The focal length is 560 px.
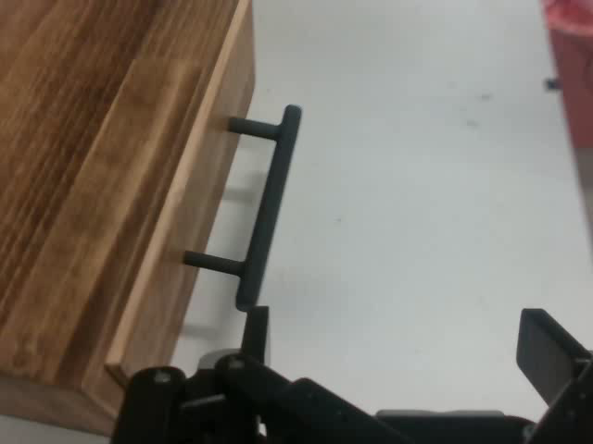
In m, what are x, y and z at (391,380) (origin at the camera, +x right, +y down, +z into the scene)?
(0.069, 0.117, 0.411)

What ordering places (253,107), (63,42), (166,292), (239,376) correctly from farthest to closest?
(253,107) → (63,42) → (166,292) → (239,376)

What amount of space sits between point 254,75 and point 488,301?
30.2cm

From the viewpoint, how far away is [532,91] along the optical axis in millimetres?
583

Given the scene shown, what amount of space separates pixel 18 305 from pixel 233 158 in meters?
0.253

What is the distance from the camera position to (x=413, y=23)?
2.085ft

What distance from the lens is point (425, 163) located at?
20.69 inches

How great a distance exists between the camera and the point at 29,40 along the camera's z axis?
388mm

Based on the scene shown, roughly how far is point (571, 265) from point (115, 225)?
1.202 ft

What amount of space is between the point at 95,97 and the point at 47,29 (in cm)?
7.8

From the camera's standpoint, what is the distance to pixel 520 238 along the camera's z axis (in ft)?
1.587

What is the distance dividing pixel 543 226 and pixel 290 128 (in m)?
0.238

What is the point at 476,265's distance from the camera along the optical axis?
18.40 inches

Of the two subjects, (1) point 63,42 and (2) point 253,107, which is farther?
(2) point 253,107

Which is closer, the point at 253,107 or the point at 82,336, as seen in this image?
the point at 82,336

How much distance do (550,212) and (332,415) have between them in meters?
0.454

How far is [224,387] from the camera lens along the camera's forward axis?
0.126 meters

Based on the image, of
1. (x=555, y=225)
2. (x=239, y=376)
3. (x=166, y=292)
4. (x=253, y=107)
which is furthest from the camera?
(x=253, y=107)

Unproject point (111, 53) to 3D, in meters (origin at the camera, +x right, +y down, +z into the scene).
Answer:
(-0.126, -0.115, 0.385)

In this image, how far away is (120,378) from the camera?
0.298m

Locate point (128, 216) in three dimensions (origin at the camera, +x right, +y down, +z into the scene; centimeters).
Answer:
(-9.5, -0.3, 31.7)

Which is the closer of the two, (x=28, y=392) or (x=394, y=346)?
(x=28, y=392)

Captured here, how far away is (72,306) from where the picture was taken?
28.7 cm
